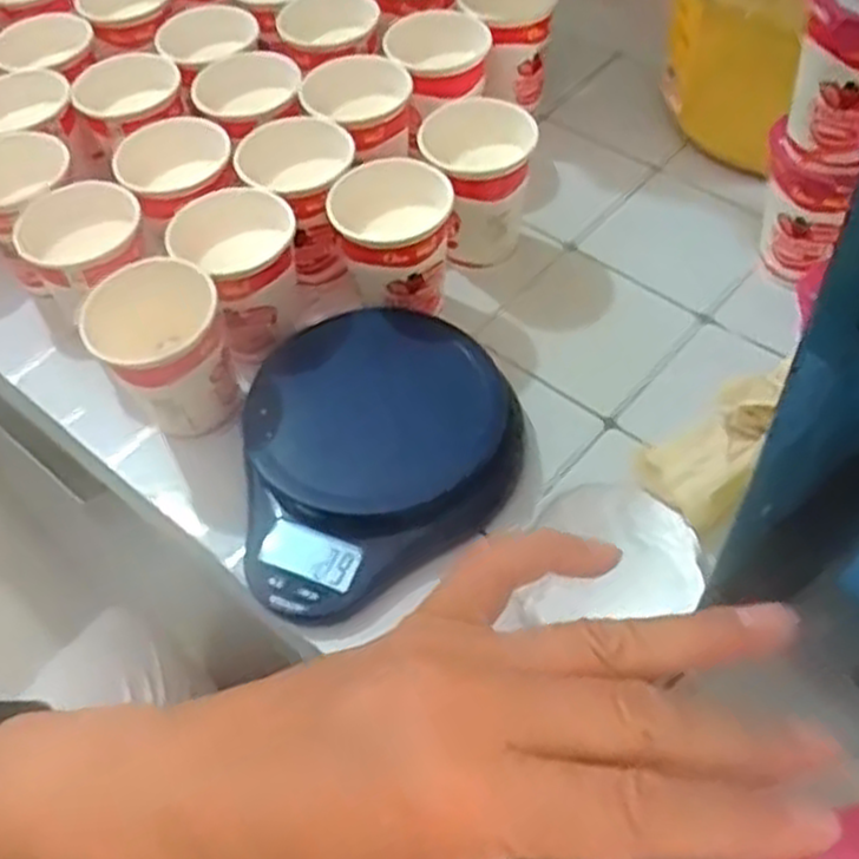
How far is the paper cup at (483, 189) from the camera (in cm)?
56.0
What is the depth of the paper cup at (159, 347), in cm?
49.2
